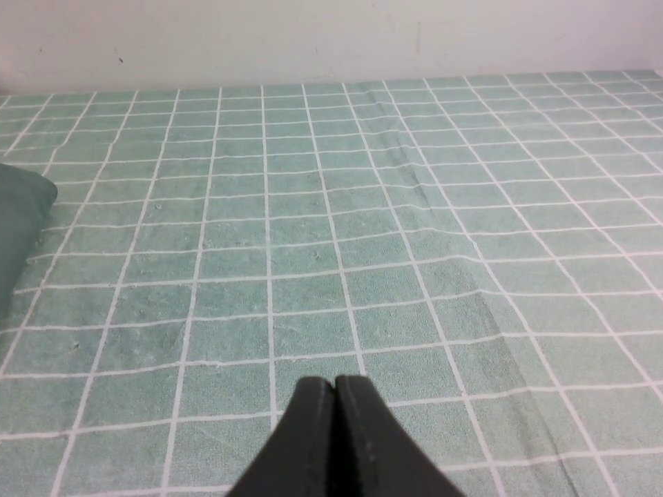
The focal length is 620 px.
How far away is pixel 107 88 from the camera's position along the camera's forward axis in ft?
2.44

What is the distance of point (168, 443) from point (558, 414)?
0.625 ft

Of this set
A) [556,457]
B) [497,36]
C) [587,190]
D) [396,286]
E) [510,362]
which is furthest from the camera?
[497,36]

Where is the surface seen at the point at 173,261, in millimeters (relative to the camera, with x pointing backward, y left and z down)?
(-428, 109, 9)

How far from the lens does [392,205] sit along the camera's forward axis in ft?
1.65

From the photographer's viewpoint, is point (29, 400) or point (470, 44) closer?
point (29, 400)

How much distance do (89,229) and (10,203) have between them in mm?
62

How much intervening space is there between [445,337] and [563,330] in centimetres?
7.0

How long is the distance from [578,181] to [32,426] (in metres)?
0.45

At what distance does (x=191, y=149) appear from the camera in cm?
59.5

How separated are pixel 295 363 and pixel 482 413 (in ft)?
0.33

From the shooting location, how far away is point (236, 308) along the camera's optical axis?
1.263 ft

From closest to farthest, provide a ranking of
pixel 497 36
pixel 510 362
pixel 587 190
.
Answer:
1. pixel 510 362
2. pixel 587 190
3. pixel 497 36

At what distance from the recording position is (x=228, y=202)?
0.50 m

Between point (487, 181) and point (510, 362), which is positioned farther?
point (487, 181)

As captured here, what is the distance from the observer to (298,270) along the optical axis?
0.42 meters

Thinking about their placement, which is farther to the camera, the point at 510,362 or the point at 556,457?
the point at 510,362

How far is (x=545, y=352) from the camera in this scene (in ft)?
1.16

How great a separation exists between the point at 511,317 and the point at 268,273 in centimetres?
15.7

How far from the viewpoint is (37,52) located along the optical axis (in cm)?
71.2

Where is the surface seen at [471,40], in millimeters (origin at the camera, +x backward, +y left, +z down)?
(-760, -166, -248)

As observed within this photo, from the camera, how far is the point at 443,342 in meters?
0.36

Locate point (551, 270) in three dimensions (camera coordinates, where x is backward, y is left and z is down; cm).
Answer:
(-42.5, -14.7, 1.5)
